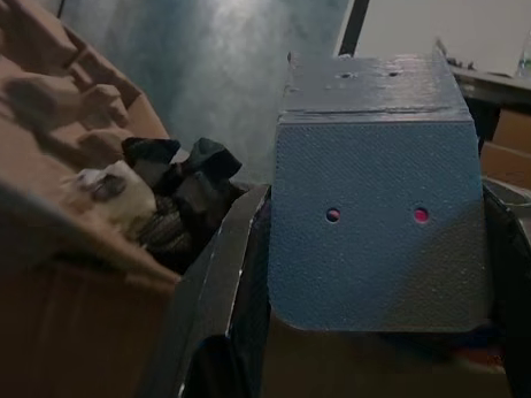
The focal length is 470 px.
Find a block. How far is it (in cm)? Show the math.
Pixel: (379, 229)
Endpoints: (272, 202), (480, 188)
Size in the image = sqrt((480 - 272)^2 + (202 - 188)^2) = 208 px
Real size ≈ 4.3 cm
Distance = focal length * real size / size in the image = 470 * 4.3 / 208 = 9.7 cm
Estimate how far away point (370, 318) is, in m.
0.093
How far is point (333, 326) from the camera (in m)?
0.093
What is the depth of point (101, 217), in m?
0.248
